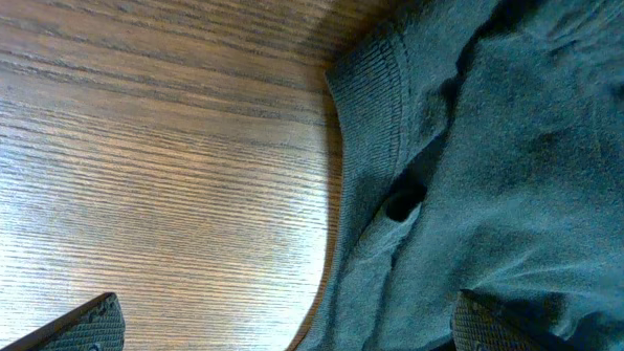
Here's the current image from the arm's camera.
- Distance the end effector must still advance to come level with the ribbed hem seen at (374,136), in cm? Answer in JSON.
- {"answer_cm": 4.5}
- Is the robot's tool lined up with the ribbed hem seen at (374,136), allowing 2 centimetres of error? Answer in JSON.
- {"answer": false}
